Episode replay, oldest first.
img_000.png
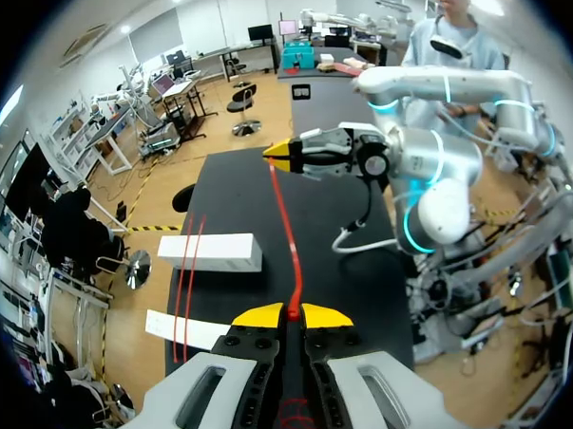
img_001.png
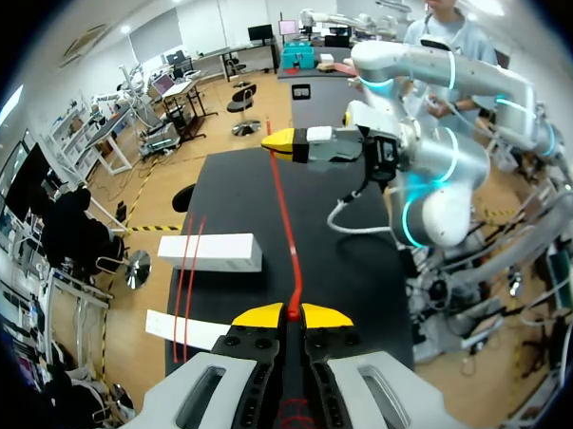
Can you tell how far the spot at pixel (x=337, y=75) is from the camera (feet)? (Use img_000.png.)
4.4 ft
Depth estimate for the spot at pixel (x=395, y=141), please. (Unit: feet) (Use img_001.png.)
0.8 ft
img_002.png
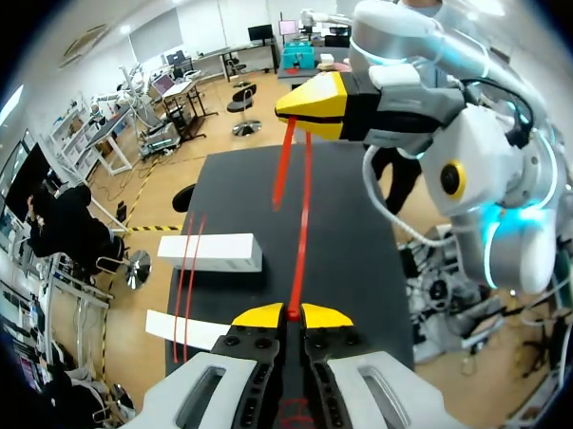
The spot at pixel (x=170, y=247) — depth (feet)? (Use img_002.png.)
1.6 ft
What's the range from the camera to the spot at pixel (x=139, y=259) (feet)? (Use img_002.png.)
4.7 ft
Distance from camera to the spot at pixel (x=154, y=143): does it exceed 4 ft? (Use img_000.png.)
Yes
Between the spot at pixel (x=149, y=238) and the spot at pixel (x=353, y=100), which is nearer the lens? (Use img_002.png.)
The spot at pixel (x=353, y=100)
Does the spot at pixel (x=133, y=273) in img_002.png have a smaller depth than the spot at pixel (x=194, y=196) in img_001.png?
No
